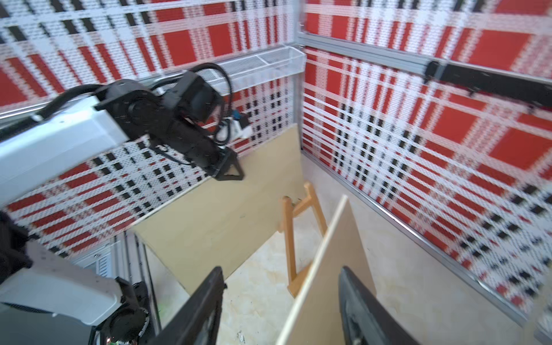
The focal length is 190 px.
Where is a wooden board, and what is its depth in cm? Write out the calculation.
Location: (211, 228)
Edge pixels: (162, 262), (302, 174)
Size in pixels = √((302 - 162)² + (262 - 174)²) = 165 px
Physical size ≈ 43.8 cm
Distance from the camera = focal length · physical size / size in pixels = 190 · 43.8 / 165 = 50.4 cm
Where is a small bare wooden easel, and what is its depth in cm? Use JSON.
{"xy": [292, 210], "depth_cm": 43.9}
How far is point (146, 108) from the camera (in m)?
0.27
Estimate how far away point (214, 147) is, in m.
0.38
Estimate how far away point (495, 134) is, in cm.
40.1
